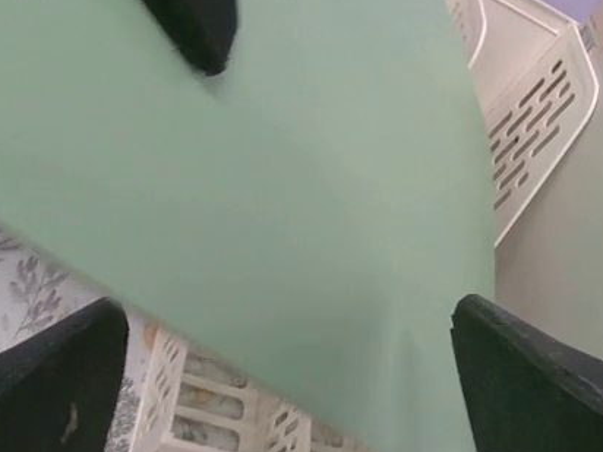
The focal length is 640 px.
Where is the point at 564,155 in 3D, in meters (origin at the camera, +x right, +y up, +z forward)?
(0.153, 0.041, 0.371)

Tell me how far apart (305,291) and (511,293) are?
0.292 m

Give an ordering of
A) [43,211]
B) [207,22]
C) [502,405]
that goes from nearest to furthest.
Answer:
1. [43,211]
2. [207,22]
3. [502,405]

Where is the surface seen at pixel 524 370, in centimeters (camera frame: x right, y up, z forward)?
(3.5, -2.3, 9.9)

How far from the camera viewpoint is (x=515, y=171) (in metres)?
0.408

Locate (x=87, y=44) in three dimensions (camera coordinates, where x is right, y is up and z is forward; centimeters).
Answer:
(-2.5, 2.1, 7.2)

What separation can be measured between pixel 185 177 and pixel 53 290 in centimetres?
38.2

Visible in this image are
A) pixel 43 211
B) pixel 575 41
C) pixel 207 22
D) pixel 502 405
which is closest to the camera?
pixel 43 211

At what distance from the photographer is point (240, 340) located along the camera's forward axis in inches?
3.80

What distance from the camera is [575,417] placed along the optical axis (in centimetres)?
8.2

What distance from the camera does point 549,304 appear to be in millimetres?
343

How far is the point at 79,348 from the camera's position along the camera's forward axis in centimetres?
11.2

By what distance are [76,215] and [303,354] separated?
5.8 centimetres

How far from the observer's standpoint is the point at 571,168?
0.361m

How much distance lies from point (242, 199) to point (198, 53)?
0.079 ft

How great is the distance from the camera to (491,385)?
0.116 metres

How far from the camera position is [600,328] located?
0.983 ft

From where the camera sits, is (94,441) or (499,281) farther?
(499,281)

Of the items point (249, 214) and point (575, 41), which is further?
point (575, 41)

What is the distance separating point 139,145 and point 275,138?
0.127 feet

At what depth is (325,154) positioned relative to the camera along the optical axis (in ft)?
0.444

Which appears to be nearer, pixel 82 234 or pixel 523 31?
pixel 82 234

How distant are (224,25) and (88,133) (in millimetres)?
31
